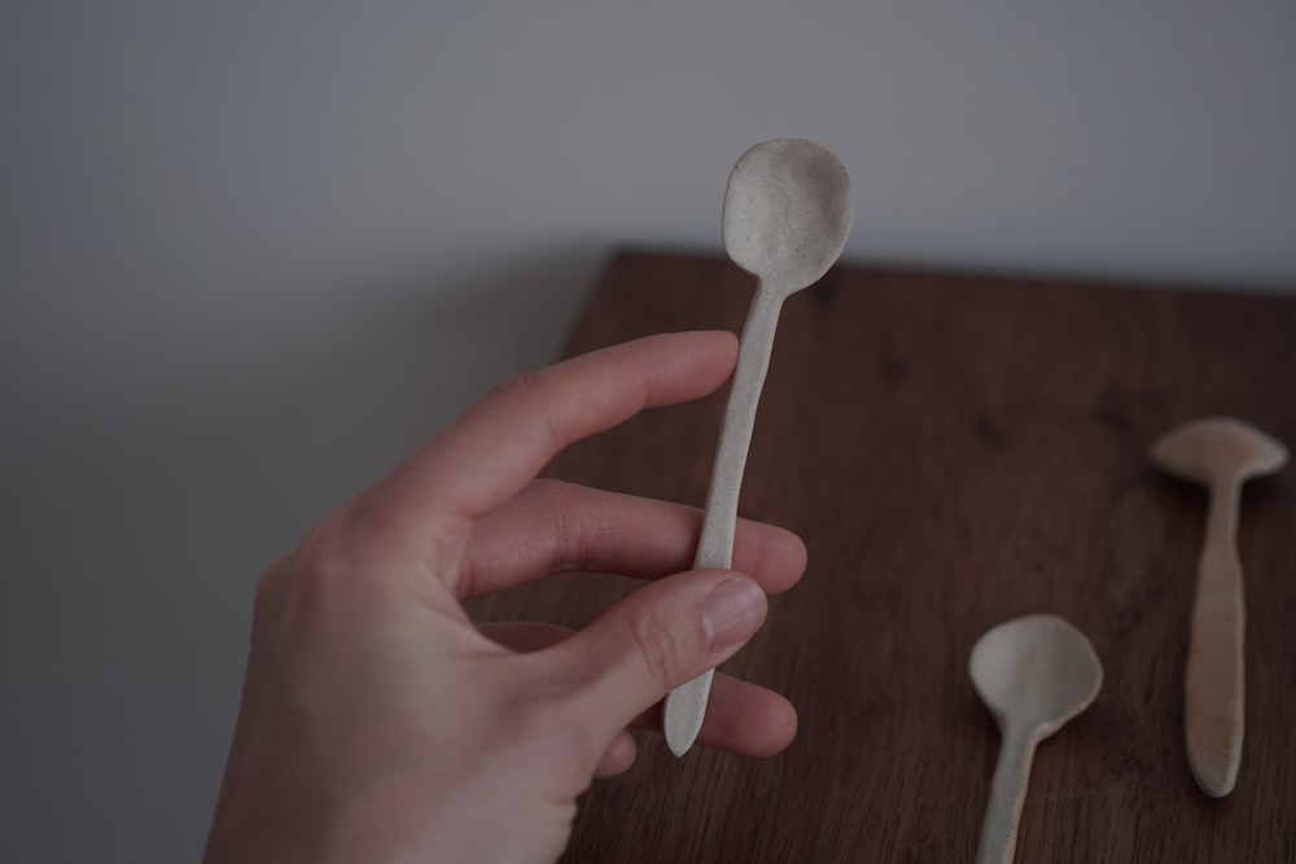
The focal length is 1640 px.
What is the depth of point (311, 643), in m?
0.297
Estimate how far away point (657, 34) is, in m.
0.476
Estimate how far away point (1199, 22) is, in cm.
44.7
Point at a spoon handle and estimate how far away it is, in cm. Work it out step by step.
Pixel: (725, 498)
Edges: (678, 754), (763, 288)
Span in pixels = sqrt((763 - 678)^2 + (754 - 288)^2) = 474 px
Physical span ≈ 10.0 cm
Depth = focal length * physical span / span in pixels = 1640 * 10.0 / 474 = 34.6 cm
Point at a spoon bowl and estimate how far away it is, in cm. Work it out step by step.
Pixel: (787, 213)
Edges: (776, 285), (797, 139)
Span in pixels = sqrt((797 - 776)^2 + (285 - 139)^2) = 148 px
Physical span ≈ 3.2 cm
Depth = focal length * physical span / span in pixels = 1640 * 3.2 / 148 = 35.5 cm
